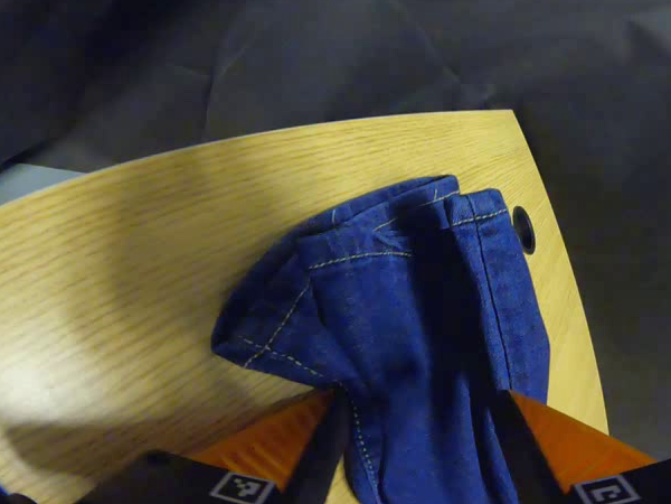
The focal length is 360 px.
Q: Work out how far the spot at pixel (x=254, y=57) is from the camera's viewpoint. (Unit: cm)
A: 46.5
Q: Work out how far the black cloth wall at (x=604, y=113) is from the camera's viewpoint. (Unit: cm)
A: 30.8
Q: Work out how far the spot at pixel (x=483, y=175) is from the camera's viewpoint. (Unit: cm)
A: 28.9
Q: Work out how far the spot at pixel (x=388, y=436) is from the camera's viewpoint. (Unit: cm)
A: 13.7
